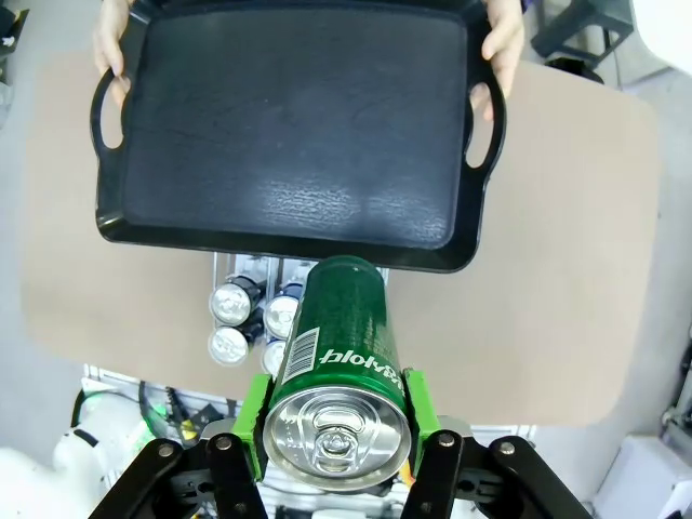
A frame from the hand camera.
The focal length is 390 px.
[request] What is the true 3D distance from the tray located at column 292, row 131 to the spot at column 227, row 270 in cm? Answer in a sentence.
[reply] The spot at column 227, row 270 lies at a distance from the tray located at column 292, row 131 of about 29.0cm.
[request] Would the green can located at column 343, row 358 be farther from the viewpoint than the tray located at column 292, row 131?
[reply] No
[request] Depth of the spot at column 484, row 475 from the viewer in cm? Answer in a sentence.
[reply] The distance between the camera and the spot at column 484, row 475 comes out to 9.6cm.
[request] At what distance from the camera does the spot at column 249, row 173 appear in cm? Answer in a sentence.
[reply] Along the camera's viewing axis, the spot at column 249, row 173 is 36.7cm out.
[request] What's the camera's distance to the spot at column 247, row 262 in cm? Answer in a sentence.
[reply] The spot at column 247, row 262 appears at a camera distance of 56.8cm.
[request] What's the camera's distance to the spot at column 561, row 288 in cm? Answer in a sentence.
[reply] In this image, the depth of the spot at column 561, row 288 is roughly 56.4cm.
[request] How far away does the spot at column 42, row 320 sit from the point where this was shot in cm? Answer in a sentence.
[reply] In this image, the depth of the spot at column 42, row 320 is roughly 61.4cm.
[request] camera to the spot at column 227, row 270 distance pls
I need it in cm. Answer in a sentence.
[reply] Along the camera's viewing axis, the spot at column 227, row 270 is 58.1cm out.
